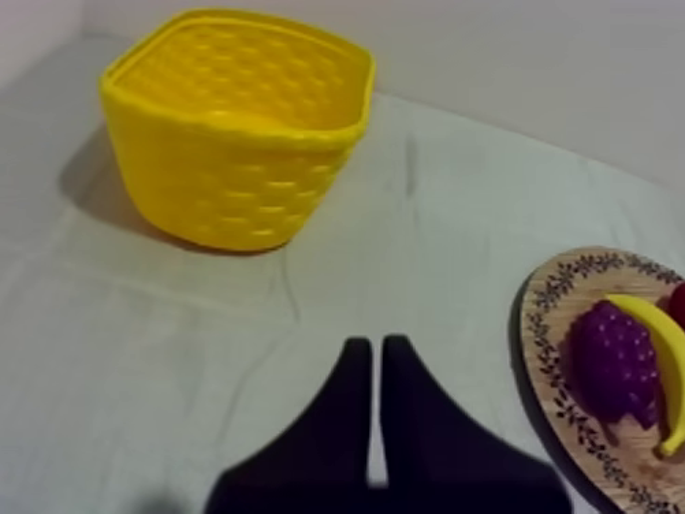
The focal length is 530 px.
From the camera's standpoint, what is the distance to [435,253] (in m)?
0.46

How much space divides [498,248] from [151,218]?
0.31 m

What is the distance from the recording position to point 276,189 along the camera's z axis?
349mm

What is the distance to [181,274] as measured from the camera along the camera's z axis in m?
0.37

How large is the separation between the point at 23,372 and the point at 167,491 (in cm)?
11.9

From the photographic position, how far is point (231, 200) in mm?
350

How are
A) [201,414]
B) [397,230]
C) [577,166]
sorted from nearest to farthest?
[201,414]
[397,230]
[577,166]

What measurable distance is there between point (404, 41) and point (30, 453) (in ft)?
1.94

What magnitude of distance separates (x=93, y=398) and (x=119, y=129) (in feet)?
0.58

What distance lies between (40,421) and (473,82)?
608 mm

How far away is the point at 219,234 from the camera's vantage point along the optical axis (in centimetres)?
37.6

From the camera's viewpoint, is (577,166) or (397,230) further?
(577,166)

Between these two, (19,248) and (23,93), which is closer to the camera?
(19,248)

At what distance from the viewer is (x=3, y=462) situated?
0.761ft

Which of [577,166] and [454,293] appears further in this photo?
[577,166]

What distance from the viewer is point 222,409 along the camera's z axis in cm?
30.0

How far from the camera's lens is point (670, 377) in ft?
1.21

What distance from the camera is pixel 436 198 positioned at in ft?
1.70

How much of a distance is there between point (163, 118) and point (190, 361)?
15.2cm

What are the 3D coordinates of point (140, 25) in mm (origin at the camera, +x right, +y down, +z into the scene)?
(-277, -313, 631)

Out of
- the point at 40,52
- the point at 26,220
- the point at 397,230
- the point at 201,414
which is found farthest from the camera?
the point at 40,52

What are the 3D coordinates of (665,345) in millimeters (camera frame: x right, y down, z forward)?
(271, 74, 381)

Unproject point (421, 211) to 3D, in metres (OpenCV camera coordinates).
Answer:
(0.075, -0.044, 0.498)
